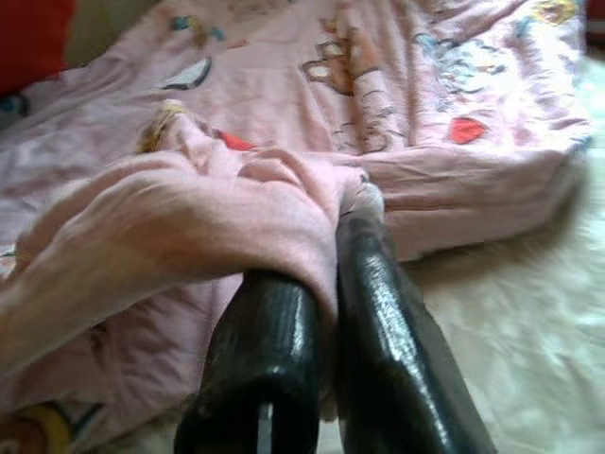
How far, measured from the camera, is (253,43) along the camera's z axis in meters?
0.749

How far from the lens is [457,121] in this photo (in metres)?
0.567

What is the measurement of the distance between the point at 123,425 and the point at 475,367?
0.999 ft

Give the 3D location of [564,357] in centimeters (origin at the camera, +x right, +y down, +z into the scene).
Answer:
(24.4, 12.4, 34.5)

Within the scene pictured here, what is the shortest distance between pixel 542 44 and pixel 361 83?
335 mm

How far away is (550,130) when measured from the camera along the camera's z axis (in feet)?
1.684

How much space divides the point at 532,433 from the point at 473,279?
15.0 centimetres

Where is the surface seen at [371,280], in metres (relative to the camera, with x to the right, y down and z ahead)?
(0.011, 0.009, 0.060)

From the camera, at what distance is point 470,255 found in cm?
42.8

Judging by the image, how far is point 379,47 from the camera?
72.7cm

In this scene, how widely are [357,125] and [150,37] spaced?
470mm

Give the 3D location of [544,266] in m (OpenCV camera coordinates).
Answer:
(0.270, 0.048, 0.415)

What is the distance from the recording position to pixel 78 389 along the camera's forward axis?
28.9 cm

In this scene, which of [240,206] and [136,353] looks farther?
[136,353]

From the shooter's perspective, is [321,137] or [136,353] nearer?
[136,353]

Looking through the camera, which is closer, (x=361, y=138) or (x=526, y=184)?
(x=526, y=184)

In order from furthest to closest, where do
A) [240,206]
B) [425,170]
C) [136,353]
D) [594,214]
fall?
[594,214] → [425,170] → [136,353] → [240,206]

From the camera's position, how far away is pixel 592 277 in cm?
40.1

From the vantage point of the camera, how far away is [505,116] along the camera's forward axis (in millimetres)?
570

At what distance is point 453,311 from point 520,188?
0.495ft

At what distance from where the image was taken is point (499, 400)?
0.323 metres

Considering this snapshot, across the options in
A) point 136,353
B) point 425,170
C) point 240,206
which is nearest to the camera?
point 240,206

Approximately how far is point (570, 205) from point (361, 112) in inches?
12.05
